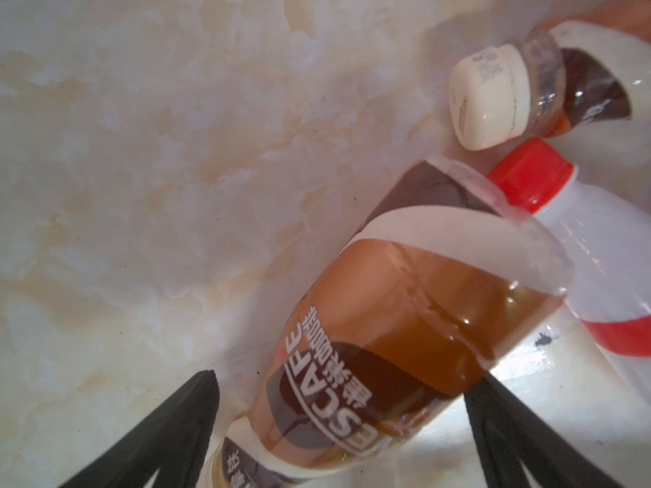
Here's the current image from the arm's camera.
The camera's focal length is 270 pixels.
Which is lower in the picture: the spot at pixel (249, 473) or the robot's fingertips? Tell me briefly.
In the picture, the spot at pixel (249, 473) appears lower than the robot's fingertips.
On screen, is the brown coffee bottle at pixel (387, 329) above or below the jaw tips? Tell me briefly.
In the photo, the brown coffee bottle at pixel (387, 329) is above the jaw tips.
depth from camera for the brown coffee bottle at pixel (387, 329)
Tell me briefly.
7.4cm or so.
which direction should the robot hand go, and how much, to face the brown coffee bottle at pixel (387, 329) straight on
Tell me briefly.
Shift 1.4cm to the right and 3.2cm up.
